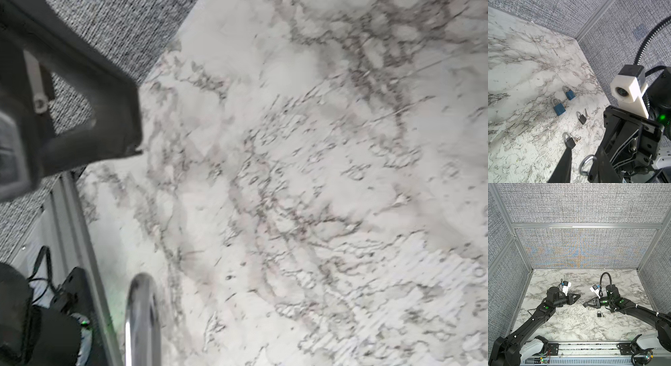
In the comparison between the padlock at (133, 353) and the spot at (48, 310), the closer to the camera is the padlock at (133, 353).
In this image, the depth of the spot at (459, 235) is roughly 27.1 centimeters.
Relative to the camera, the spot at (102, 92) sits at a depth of 9.9 centimeters.
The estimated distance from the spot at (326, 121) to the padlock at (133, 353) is 30.5 centimeters.
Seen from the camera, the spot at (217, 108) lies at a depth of 47.0 centimeters.
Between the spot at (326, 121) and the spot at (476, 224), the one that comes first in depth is the spot at (476, 224).
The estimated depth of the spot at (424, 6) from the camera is 35.4 centimeters.
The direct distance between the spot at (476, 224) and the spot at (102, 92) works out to 23.0 centimeters.
